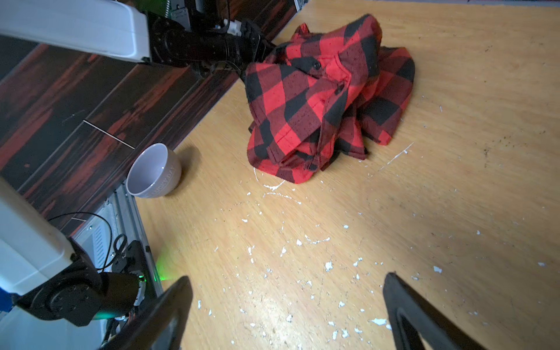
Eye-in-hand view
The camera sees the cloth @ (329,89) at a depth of 22.3 centimeters.
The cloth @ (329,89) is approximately 25.8 centimeters in width.
